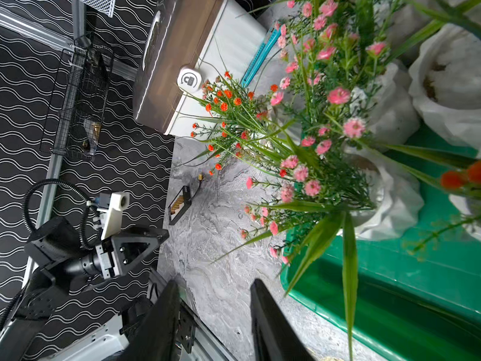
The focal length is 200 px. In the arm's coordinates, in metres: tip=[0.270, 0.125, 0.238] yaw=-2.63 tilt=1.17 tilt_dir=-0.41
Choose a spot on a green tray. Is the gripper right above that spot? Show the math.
Green tray: pixel (435, 301)
Going straight down, the gripper lands at: (391, 275)
Gap right in the image ≈ 0.030 m
Gap up in the image ≈ -0.019 m
Image right, in the arm's axes = (cos(yaw), sin(yaw)) = (cos(-2.63), sin(-2.63)) = (-0.872, -0.490)
Image up, in the arm's axes = (-sin(yaw), cos(yaw)) = (0.490, -0.872)
Move = gap right · image right + gap up · image up = 0.030 · (-0.872, -0.490) + (-0.019) · (0.490, -0.872) = (-0.035, 0.002) m
Target = tip + move = (0.270, 0.125) + (-0.035, 0.002) = (0.235, 0.127) m
Length of the move = √((-0.035)² + 0.002²) = 0.035 m
Lined up (within 0.02 m)? 0.035 ≥ 0.02, so no
